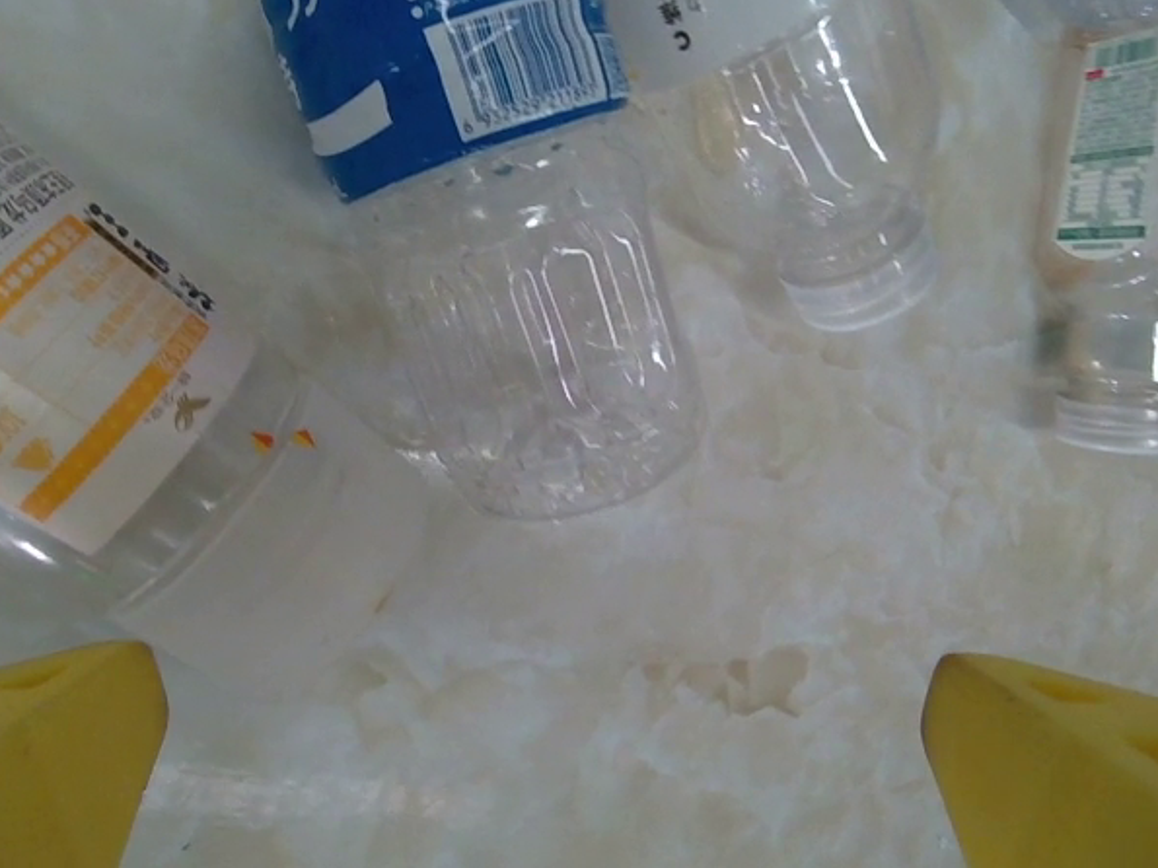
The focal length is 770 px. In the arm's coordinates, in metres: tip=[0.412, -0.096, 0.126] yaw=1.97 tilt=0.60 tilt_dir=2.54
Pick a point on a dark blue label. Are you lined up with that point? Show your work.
Dark blue label: pixel (431, 49)
Going straight down, the gripper lands at: (383, 544)
Offset right in the picture ≈ 0.006 m
Offset up in the picture ≈ 0.088 m
Picture right, in the arm's axes = (cos(yaw), sin(yaw)) = (cos(1.97), sin(1.97)) = (-0.389, 0.921)
Picture up, in the arm's axes = (-sin(yaw), cos(yaw)) = (-0.921, -0.389)
Move = offset right × picture right + offset up × picture up = 0.006 × (-0.389, 0.921) + 0.088 × (-0.921, -0.389) = (-0.083, -0.029) m
Goal = tip + move = (0.412, -0.096) + (-0.083, -0.029) = (0.329, -0.125) m
Distance to move = √((-0.083)² + (-0.029)²) = 0.088 m
Lined up (within 0.02 m)? 0.088 ≥ 0.02, so no
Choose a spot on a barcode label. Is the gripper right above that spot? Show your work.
Barcode label: pixel (518, 61)
Going straight down, the gripper lands at: (383, 544)
Offset right in the picture ≈ 0.019 m
Offset up in the picture ≈ 0.086 m
Picture right, in the arm's axes = (cos(yaw), sin(yaw)) = (cos(1.97), sin(1.97)) = (-0.389, 0.921)
Picture up, in the arm's axes = (-sin(yaw), cos(yaw)) = (-0.921, -0.389)
Move = offset right × picture right + offset up × picture up = 0.019 × (-0.389, 0.921) + 0.086 × (-0.921, -0.389) = (-0.087, -0.016) m
Goal = tip + move = (0.412, -0.096) + (-0.087, -0.016) = (0.325, -0.112) m
Distance to move = √((-0.087)² + (-0.016)²) = 0.088 m
Lined up (within 0.02 m)? 0.088 ≥ 0.02, so no
